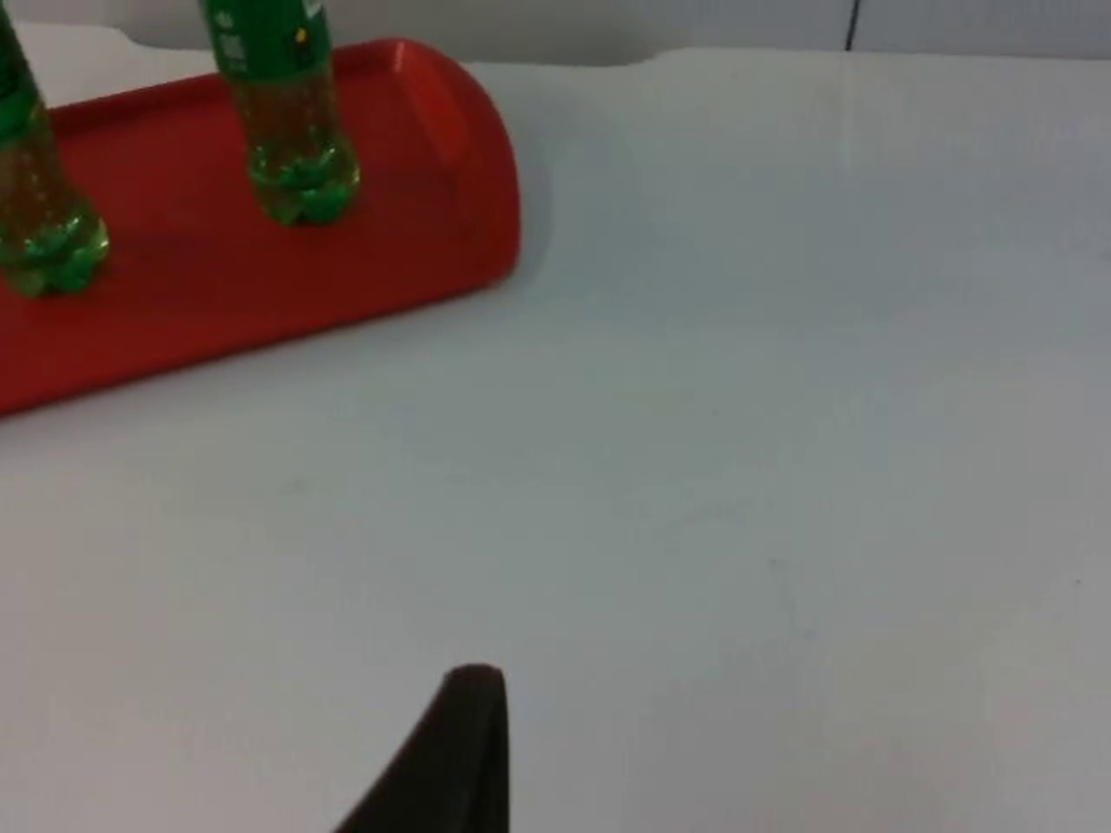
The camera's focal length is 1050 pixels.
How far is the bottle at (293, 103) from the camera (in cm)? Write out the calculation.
Physical span ≈ 5.2 cm
Opposite edges: (240, 117), (333, 94)
Span in pixels = √((333 - 240)² + (117 - 94)²) = 96 px
Depth = focal length × physical span / span in pixels = 1050 × 5.2 / 96 = 56.9 cm
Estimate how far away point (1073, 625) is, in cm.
43.5
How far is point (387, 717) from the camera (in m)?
0.422
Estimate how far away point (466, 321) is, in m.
0.565
